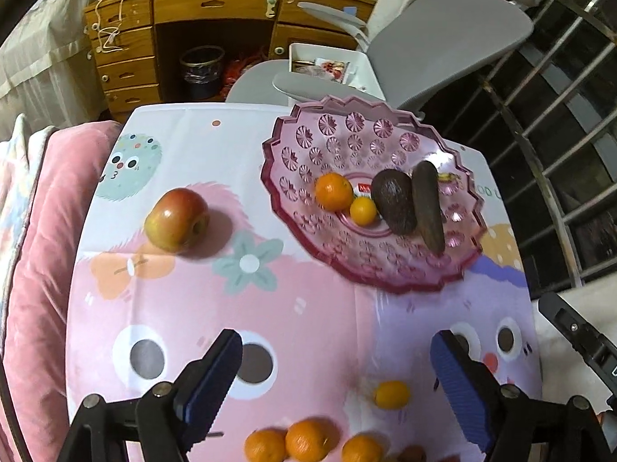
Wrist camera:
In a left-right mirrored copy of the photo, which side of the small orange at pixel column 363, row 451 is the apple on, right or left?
Right
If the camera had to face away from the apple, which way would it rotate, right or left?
Right
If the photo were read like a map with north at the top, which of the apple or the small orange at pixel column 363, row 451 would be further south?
The small orange
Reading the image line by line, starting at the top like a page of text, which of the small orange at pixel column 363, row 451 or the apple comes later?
The small orange
